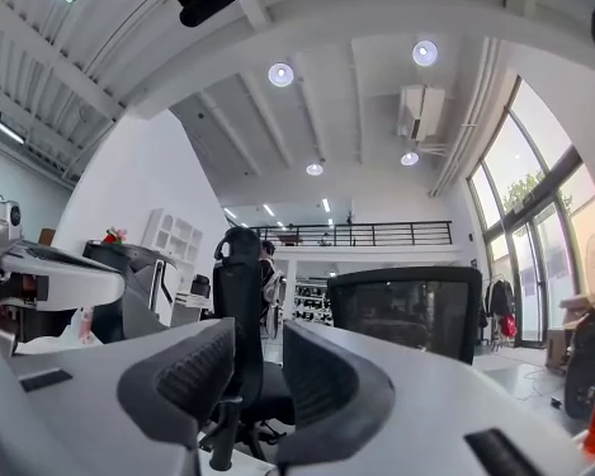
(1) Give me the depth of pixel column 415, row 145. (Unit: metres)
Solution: About 4.744 m
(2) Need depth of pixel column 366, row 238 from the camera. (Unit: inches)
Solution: About 212.0 in
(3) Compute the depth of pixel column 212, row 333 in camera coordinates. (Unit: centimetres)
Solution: About 8.6 cm
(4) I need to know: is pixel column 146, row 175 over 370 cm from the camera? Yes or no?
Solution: No
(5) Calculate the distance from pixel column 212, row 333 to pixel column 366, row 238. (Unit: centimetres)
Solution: About 565.3 cm
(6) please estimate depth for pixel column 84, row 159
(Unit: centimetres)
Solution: About 153.7 cm
